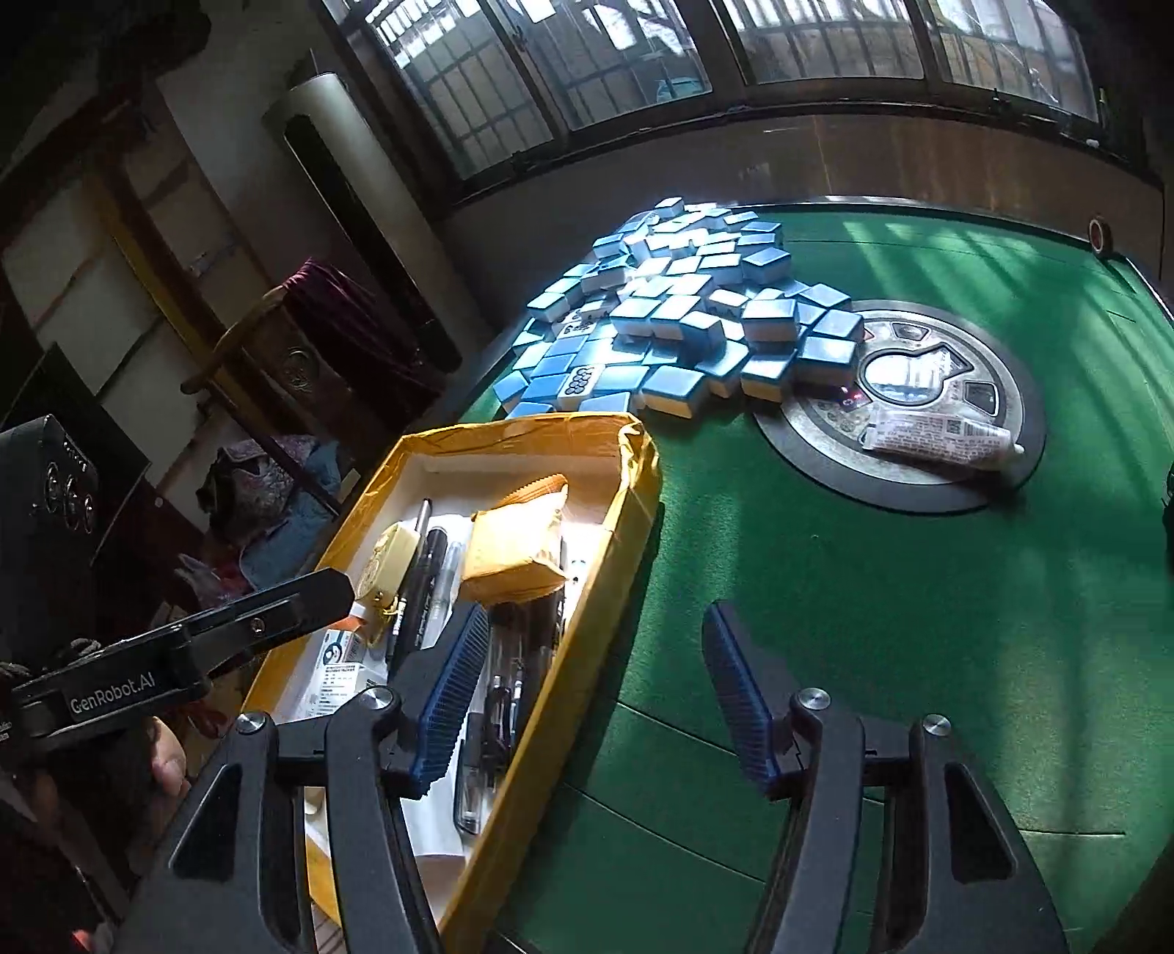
Give your best guess for how wide the orange packet located at [518, 547] is. In cm, please. No need to be exact.
It's about 5 centimetres across.
closest to cam between the yellow cartoon toy located at [389, 562] and the white tube located at [940, 441]?
The white tube is nearer.
Find the distance between the yellow-taped white box located at [624, 514] and the camera. In cm, please. No need to be exact.
Depth: 22 centimetres.
